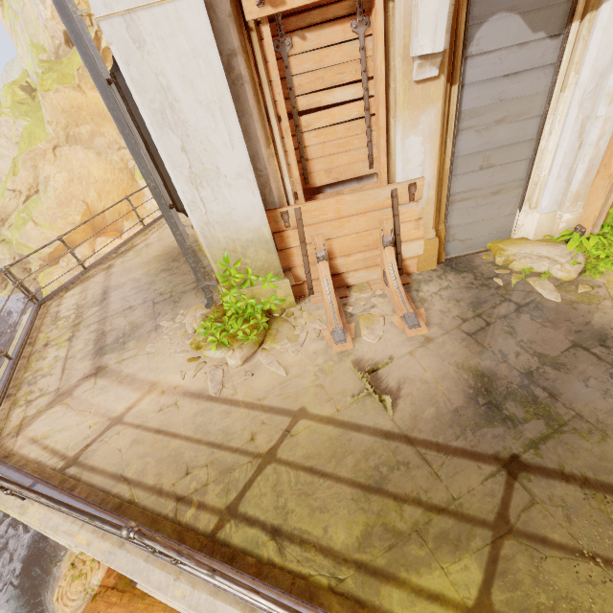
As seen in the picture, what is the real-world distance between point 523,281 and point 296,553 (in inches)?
178

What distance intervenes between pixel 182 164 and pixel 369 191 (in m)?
2.43

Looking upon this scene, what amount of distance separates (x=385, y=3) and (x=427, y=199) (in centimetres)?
225

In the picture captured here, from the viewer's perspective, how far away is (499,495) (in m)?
2.68

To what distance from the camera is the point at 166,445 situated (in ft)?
12.0

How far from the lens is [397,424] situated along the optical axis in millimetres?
3326

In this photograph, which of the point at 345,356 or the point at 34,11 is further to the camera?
the point at 34,11

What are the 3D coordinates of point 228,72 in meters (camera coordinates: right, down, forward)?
(-0.85, -2.54, 3.33)

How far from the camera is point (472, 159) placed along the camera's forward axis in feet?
14.3

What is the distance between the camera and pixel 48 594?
9898 mm

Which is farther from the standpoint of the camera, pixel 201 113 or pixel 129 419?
pixel 129 419

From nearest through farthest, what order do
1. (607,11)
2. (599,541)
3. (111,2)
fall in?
(599,541) < (111,2) < (607,11)

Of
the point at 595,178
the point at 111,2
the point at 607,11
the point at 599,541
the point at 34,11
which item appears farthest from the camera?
the point at 34,11

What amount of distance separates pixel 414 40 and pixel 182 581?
5.60 m

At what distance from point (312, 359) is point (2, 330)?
30.9 m

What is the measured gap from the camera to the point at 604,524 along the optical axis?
7.92ft

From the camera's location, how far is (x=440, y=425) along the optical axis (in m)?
3.23

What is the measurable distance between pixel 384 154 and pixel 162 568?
5066mm

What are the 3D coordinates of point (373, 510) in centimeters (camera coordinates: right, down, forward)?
(60, 185, 278)

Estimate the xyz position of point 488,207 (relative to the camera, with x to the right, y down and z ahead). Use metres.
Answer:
(2.89, -1.57, 4.86)

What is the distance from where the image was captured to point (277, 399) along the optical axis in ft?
12.7

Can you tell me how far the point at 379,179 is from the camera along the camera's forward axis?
4.32 m

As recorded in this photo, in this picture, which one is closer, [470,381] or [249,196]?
[470,381]
